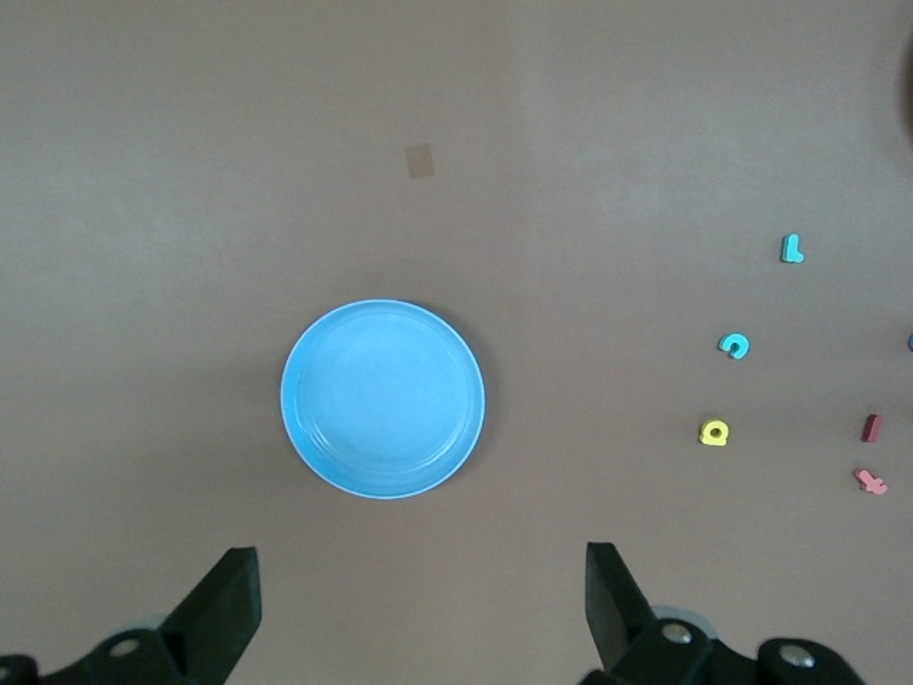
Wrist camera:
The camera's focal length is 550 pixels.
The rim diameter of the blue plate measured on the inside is 19cm.
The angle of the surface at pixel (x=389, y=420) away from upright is 89 deg.
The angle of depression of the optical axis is 81 deg.
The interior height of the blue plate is 2cm.
